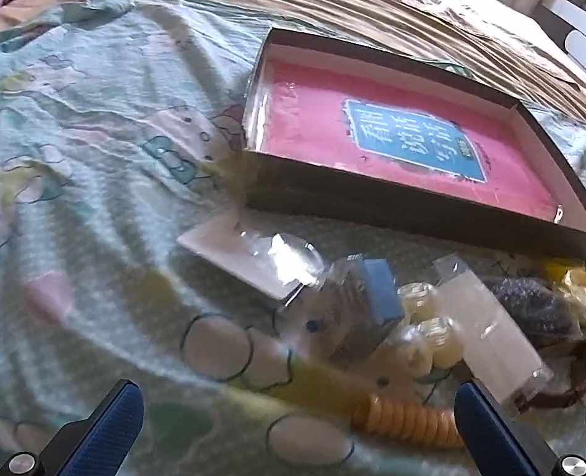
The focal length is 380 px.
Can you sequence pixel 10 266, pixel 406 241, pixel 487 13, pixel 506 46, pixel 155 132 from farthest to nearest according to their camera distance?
pixel 487 13 → pixel 506 46 → pixel 155 132 → pixel 406 241 → pixel 10 266

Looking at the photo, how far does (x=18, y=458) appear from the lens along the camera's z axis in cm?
5.7

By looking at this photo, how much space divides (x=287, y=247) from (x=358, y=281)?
50 millimetres

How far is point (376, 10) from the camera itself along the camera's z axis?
61.5 cm

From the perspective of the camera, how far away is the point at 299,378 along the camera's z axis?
0.16 m

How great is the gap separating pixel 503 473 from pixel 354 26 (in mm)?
596

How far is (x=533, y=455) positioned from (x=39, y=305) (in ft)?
0.67

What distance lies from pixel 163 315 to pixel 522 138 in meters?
0.41

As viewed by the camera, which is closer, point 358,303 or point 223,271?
point 358,303

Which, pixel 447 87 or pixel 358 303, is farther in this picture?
pixel 447 87

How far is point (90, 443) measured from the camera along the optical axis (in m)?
0.07

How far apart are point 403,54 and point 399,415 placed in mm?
478

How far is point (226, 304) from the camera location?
17.5 centimetres

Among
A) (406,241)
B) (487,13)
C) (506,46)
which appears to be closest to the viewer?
(406,241)

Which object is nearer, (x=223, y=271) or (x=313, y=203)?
(x=223, y=271)

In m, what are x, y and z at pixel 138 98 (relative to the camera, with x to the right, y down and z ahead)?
(-0.126, -0.118, 0.283)

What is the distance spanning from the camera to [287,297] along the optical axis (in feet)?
0.56

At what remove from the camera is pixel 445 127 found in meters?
0.34

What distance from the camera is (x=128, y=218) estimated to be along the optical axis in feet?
0.65

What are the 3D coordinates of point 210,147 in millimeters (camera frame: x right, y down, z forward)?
(-56, -63, 254)

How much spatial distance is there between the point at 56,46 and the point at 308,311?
41.6cm

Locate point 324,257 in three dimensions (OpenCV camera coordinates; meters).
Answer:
(0.017, 0.011, 0.210)

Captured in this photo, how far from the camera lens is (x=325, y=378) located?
0.524ft
